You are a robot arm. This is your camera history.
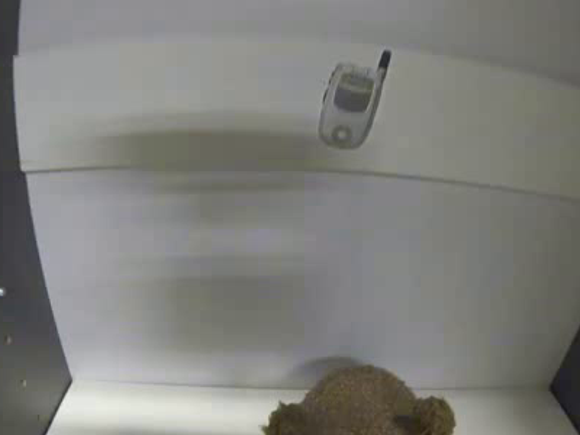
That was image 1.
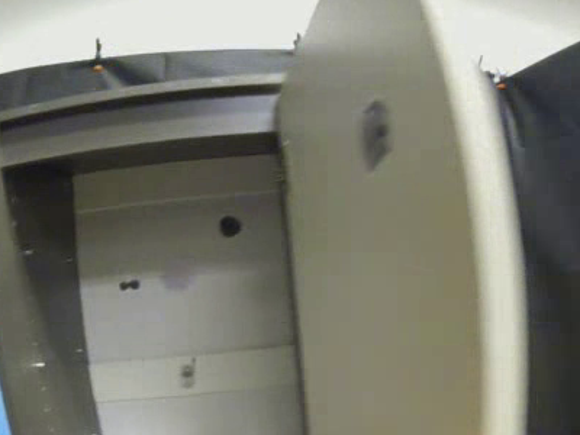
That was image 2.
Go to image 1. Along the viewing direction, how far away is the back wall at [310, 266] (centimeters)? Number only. 25.6
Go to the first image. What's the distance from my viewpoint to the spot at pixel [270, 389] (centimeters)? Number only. 29.3
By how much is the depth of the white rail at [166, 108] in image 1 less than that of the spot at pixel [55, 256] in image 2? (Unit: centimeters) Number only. 40.5
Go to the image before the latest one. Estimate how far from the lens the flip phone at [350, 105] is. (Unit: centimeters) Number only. 22.3
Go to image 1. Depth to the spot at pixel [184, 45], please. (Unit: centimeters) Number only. 21.0
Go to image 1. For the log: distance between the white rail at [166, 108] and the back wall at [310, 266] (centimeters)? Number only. 12.2
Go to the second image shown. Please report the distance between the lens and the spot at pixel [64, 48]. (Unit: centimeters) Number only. 99.0
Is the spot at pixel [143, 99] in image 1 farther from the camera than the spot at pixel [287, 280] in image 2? No.
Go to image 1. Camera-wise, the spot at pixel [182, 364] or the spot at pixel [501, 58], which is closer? spot at pixel [501, 58]
